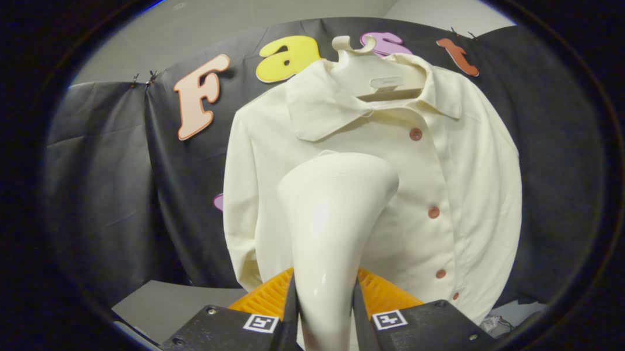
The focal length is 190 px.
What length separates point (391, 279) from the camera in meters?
0.160

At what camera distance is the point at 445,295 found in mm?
145

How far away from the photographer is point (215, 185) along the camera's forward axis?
557 millimetres

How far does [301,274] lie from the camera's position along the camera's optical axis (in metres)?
0.101

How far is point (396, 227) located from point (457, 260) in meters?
0.105

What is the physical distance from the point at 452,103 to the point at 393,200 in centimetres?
17.0

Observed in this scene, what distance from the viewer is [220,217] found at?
0.562 m

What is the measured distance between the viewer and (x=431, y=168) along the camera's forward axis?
0.541 feet

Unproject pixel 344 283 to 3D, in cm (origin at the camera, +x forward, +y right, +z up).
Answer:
(9.3, 1.8, -7.2)

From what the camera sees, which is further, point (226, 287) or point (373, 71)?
point (226, 287)

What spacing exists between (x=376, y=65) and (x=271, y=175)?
211 millimetres

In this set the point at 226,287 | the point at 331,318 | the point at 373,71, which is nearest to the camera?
the point at 331,318

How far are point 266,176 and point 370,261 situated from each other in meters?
0.145

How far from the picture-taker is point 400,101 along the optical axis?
0.184m

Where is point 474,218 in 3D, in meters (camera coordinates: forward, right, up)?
(0.157, 0.188, -0.054)

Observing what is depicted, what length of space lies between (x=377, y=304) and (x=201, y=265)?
71.4 centimetres

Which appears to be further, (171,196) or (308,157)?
(171,196)

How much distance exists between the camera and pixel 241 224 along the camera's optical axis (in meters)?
0.193

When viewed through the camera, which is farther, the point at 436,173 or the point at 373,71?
the point at 373,71

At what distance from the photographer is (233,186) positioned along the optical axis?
20.1 centimetres

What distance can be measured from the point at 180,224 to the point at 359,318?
704 mm

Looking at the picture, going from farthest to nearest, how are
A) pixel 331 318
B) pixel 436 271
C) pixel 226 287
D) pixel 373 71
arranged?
pixel 226 287 → pixel 373 71 → pixel 436 271 → pixel 331 318

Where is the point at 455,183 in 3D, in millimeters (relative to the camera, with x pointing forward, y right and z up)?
(164, 155, -7)
